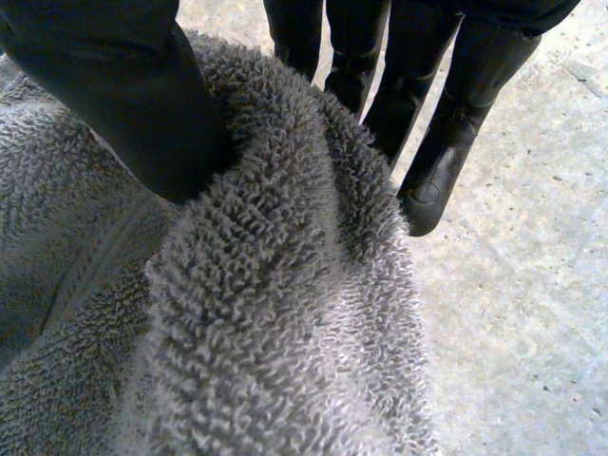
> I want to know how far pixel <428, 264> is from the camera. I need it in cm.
64.6 centimetres
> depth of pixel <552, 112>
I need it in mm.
567 millimetres
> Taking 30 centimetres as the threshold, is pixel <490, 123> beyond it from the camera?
yes
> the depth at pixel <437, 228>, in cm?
63.4 centimetres
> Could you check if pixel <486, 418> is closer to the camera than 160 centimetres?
yes
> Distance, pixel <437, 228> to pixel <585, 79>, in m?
0.305 metres
